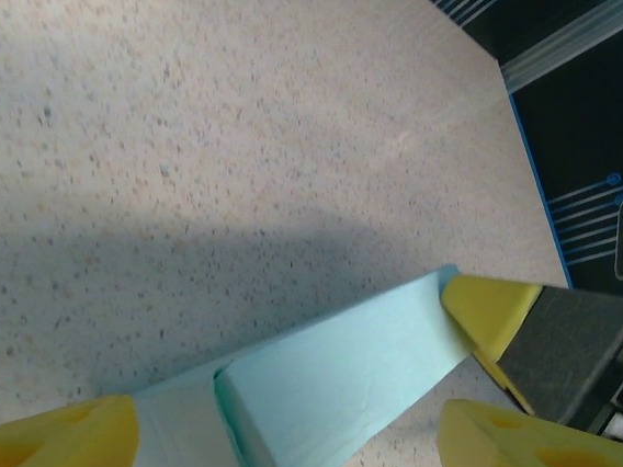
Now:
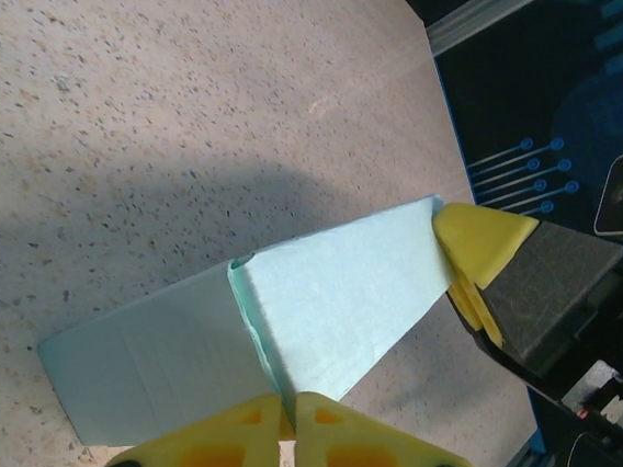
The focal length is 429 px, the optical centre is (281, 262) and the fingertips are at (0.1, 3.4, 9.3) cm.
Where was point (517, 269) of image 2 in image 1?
[529, 336]
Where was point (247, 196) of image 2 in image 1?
[308, 249]
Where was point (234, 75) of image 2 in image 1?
[300, 143]
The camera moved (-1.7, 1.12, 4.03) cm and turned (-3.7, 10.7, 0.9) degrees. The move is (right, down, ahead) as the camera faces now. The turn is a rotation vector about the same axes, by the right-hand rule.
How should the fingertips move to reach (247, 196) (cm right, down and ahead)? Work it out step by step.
In image 1: (308, 249)
Lens distortion: small
Corrected for the turn = (308, 249) rotated by (3.7, -10.7, -0.9) degrees = (227, 221)
Parallax in y = 221 - 196 = 25 px
Pixels from centre = 221 - 262 = -41 px
Depth = (focal length * move down - pixels from centre * move ahead) / parallax = (429 * 1.12 - (-41) * 4.03) / 25 = (480.48 - (-165.23)) / 25 = 645.71 / 25 = 25.8 cm
Right of the camera = (x - centre x) * depth / focal length = (247 - 281) * 25.8 / 429 = -2.0 cm
Down from the camera = (y - centre y) * depth / focal length = (196 - 262) * 25.8 / 429 = -4.0 cm
From the fingertips = (right, down, depth) - fingertips = (-2.0, -4.0, 25.8) - (0.1, 3.4, 9.3) = (-2.1, -7.4, 16.5) cm
Would the fingertips close on that exact spot? no
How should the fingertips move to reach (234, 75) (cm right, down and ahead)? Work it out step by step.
In image 1: (300, 143)
Lens distortion: small
Corrected for the turn = (300, 143) rotated by (3.7, -10.7, -0.9) degrees = (217, 112)
Parallax in y = 112 - 75 = 37 px
Pixels from centre = 112 - 262 = -150 px
Depth = (focal length * move down - pixels from centre * move ahead) / parallax = (429 * 1.12 - (-150) * 4.03) / 37 = (480.48 - (-604.5)) / 37 = 1084.98 / 37 = 29.3 cm
Right of the camera: about -3.3 cm
Down from the camera: about -12.9 cm
From the fingertips = (right, down, depth) - fingertips = (-3.3, -12.9, 29.3) - (0.1, 3.4, 9.3) = (-3.4, -16.3, 20.0) cm
Would the fingertips close on that exact spot? no
